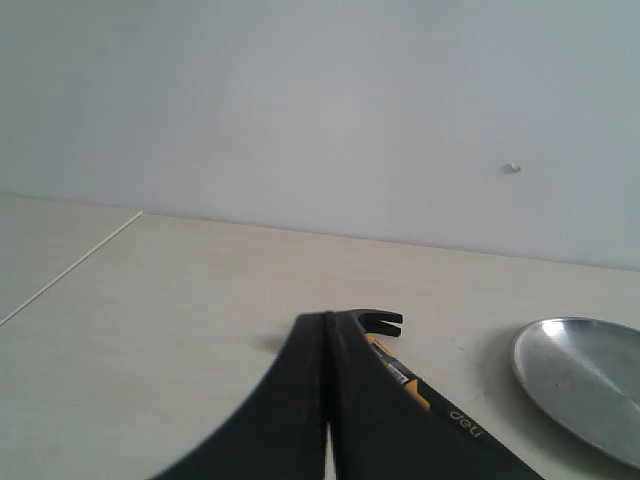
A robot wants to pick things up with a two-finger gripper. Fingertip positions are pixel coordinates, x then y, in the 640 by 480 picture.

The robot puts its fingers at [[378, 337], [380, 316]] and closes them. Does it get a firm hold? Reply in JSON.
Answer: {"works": true}

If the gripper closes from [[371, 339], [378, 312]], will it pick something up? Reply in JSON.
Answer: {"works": true}

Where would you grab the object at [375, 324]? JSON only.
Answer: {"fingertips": [[341, 325], [424, 326]]}

